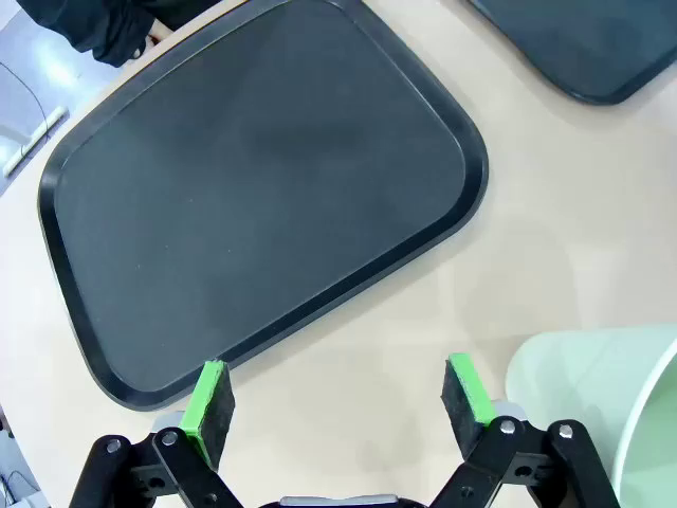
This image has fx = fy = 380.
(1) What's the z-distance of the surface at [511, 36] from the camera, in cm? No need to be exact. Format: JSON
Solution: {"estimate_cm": 26}
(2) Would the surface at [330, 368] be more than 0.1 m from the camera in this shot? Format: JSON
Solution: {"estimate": true}
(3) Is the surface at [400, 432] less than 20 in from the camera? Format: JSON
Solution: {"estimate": true}
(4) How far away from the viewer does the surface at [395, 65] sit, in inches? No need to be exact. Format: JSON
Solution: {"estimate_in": 11}
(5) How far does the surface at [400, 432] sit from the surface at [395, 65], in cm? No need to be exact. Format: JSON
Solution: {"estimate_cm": 27}
